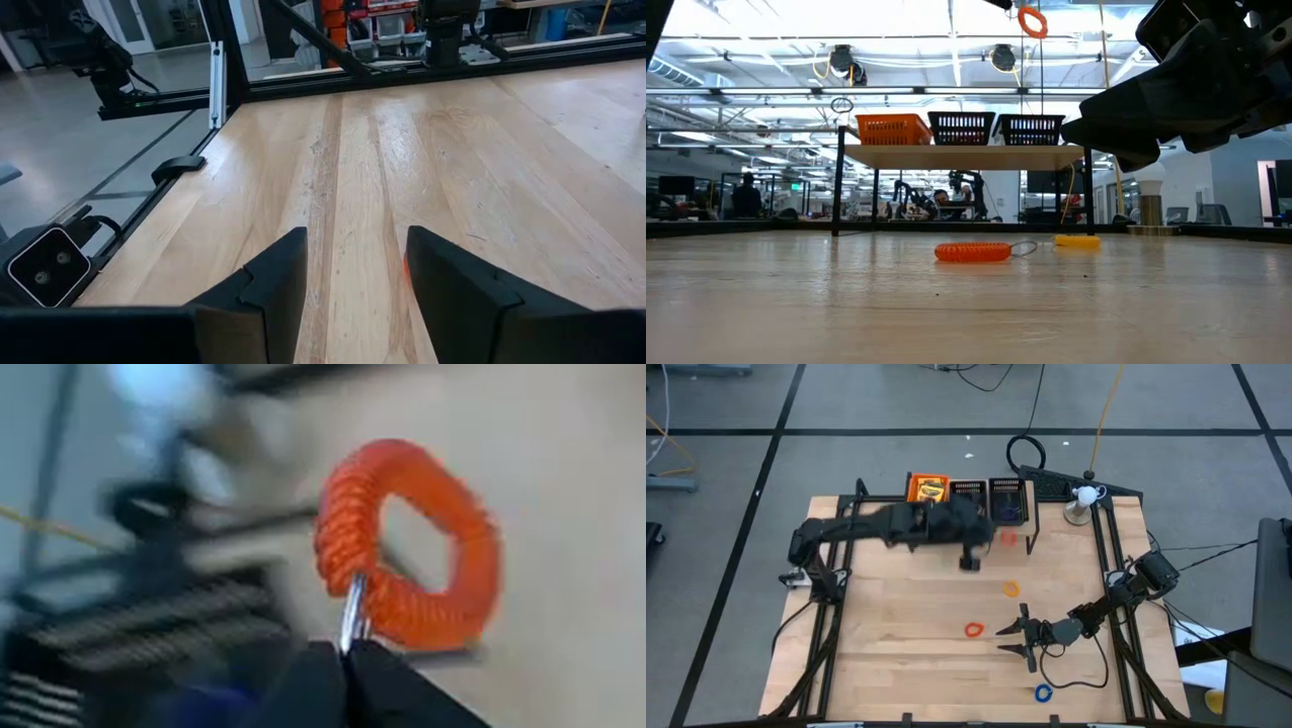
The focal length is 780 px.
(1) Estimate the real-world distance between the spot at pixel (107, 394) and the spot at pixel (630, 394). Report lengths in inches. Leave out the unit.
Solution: 75.0
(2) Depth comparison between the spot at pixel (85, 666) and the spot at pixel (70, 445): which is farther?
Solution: spot at pixel (70, 445)
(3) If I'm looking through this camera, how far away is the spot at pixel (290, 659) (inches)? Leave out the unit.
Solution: 13.4
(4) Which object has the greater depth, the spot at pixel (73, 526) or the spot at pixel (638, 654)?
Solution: spot at pixel (73, 526)
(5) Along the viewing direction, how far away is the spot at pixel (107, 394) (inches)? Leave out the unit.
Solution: 85.9
